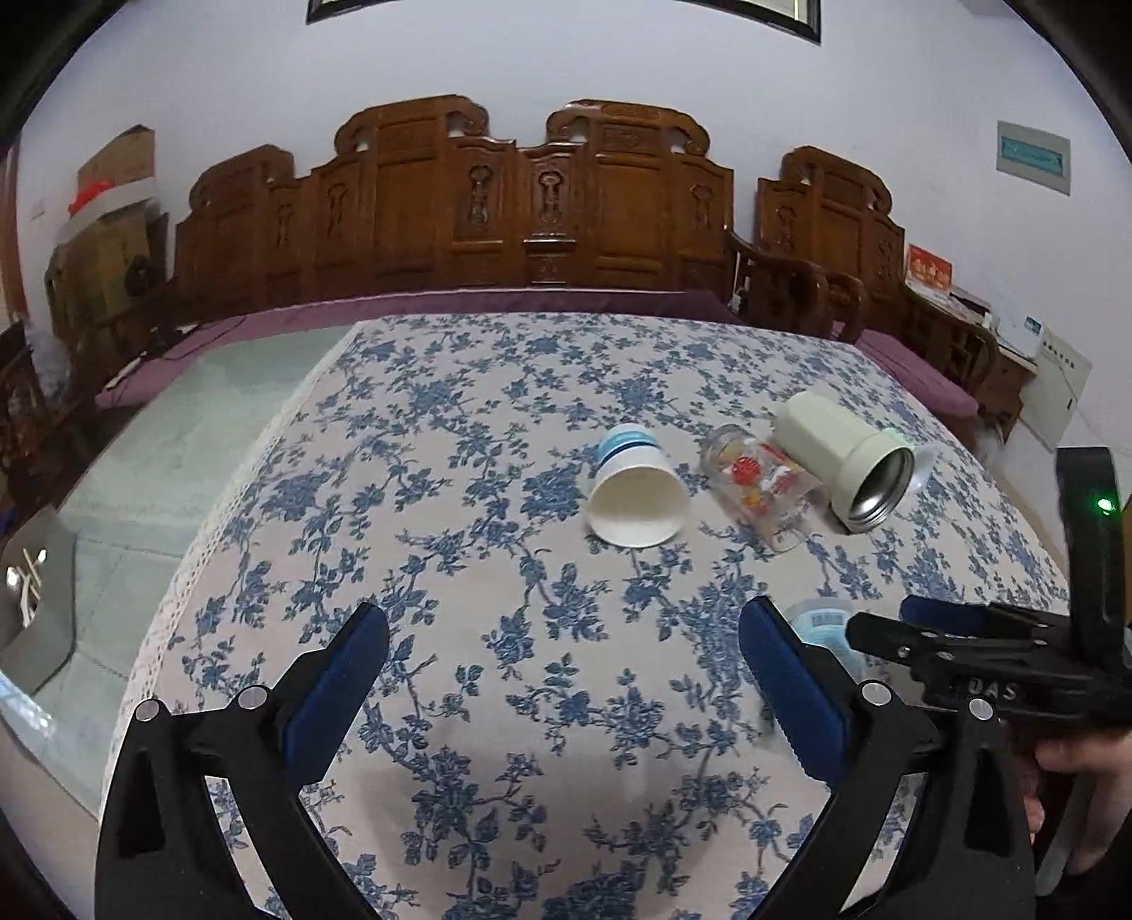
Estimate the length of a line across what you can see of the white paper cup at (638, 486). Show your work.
Actual size ≈ 6.7 cm
Opposite edges: (594, 477), (688, 498)
Size in pixels = √((688 − 594)² + (498 − 477)²) = 96 px
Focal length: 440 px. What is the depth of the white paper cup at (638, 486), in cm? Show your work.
Depth = focal length × actual size ÷ size in pixels = 440 × 6.7 ÷ 96 = 30.7 cm
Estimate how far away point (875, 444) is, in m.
0.292
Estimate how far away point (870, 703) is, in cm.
6.0
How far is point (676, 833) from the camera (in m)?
0.161
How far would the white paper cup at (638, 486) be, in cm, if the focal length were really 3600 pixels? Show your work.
Depth = focal length × actual size ÷ size in pixels = 3600 × 6.7 ÷ 96 = 251.2 cm
